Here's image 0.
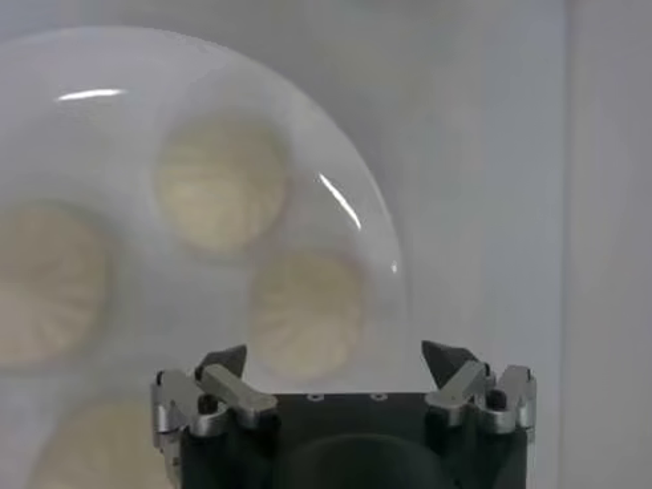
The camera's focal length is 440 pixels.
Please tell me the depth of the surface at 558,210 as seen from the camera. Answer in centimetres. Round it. around 42 cm
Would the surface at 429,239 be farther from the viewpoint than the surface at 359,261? yep
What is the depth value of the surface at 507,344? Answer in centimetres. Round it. around 38 cm
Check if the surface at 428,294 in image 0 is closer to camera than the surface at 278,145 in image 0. nope
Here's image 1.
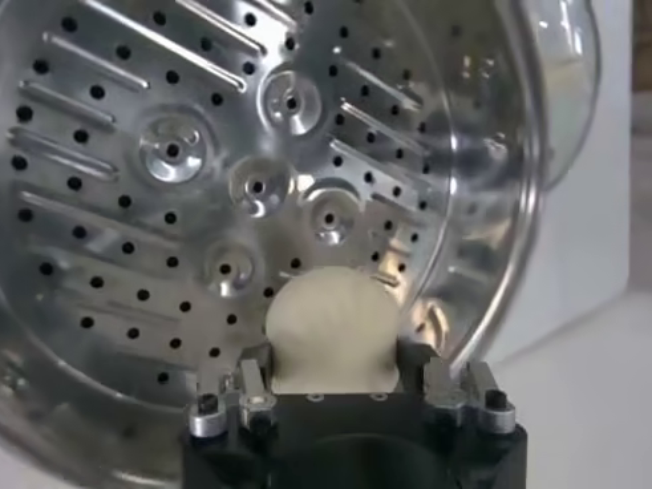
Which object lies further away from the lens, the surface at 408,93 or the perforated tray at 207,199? the surface at 408,93
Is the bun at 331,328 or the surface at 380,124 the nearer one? the bun at 331,328
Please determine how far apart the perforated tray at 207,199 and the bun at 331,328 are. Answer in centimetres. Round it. around 10 cm
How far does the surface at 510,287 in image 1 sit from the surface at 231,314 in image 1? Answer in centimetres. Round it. around 17 cm
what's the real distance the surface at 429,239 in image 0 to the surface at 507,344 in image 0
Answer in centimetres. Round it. around 12 cm
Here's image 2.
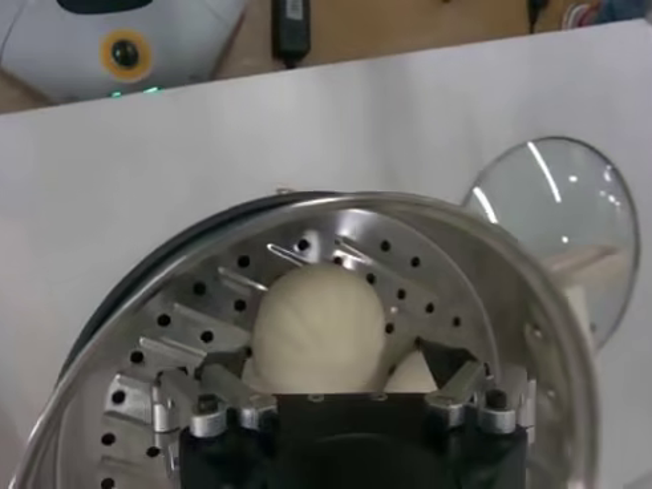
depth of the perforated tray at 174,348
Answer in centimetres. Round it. around 23 cm
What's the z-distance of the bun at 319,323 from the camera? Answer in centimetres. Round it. around 22 cm
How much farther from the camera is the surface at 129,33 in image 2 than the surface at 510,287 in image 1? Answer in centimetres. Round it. 52 cm
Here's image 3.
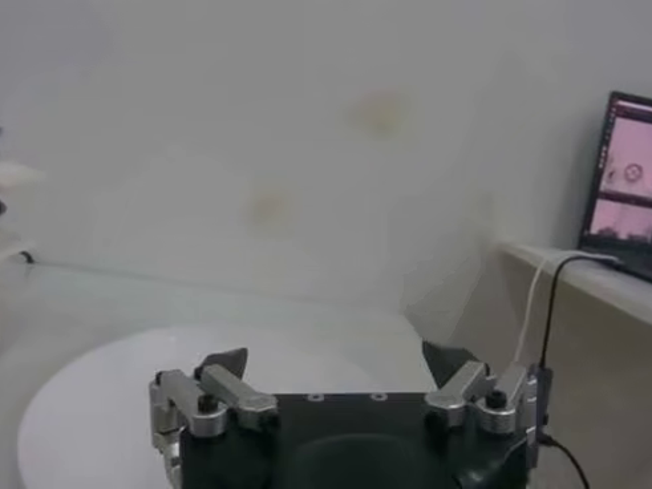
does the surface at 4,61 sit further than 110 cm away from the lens nope
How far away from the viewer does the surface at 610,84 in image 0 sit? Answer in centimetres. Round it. around 42 cm
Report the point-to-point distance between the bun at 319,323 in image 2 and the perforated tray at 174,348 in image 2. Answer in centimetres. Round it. around 8 cm
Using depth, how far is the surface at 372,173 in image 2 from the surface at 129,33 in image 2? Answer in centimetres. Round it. around 62 cm
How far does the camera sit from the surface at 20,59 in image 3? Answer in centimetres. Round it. around 65 cm
